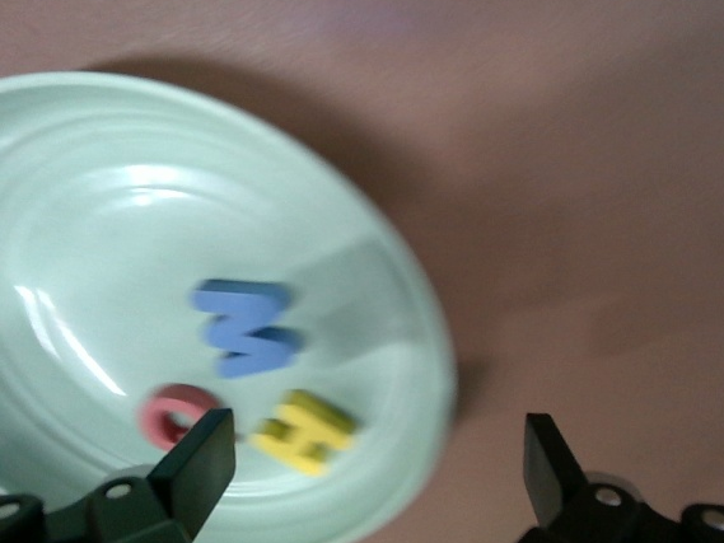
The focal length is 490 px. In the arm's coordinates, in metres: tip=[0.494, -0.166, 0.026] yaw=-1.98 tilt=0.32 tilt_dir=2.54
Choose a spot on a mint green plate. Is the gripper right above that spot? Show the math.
Mint green plate: at (145, 188)
Spot straight below the gripper: (387, 391)
Gap right in the picture: about -0.079 m
Gap up in the picture: about 0.078 m
Picture right, in the arm's axes = (cos(yaw), sin(yaw)) = (cos(-1.98), sin(-1.98)) = (-0.398, -0.917)
Picture up, in the arm's axes = (-sin(yaw), cos(yaw)) = (0.917, -0.398)
Move = gap right * picture right + gap up * picture up = -0.079 * (-0.398, -0.917) + 0.078 * (0.917, -0.398) = (0.103, 0.041) m
Goal = tip + move = (0.494, -0.166) + (0.103, 0.041) = (0.597, -0.125) m
Length of the move = sqrt(0.103^2 + 0.041^2) = 0.111 m
Lined up (within 0.02 m)? 0.111 >= 0.02, so no
